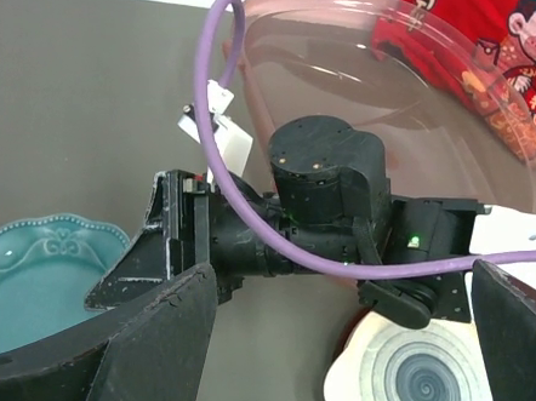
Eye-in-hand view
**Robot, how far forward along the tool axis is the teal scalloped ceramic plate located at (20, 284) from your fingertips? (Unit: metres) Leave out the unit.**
0.135

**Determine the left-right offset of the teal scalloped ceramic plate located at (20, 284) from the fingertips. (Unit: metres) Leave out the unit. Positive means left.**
+0.286

